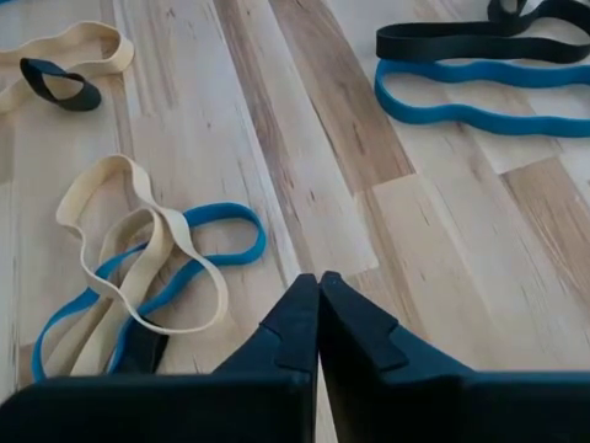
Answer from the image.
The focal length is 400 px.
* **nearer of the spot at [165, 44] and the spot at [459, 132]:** The spot at [459, 132]
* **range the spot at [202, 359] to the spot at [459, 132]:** 21 centimeters
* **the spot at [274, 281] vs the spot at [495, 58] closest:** The spot at [274, 281]
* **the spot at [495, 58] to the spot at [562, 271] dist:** 15 centimeters
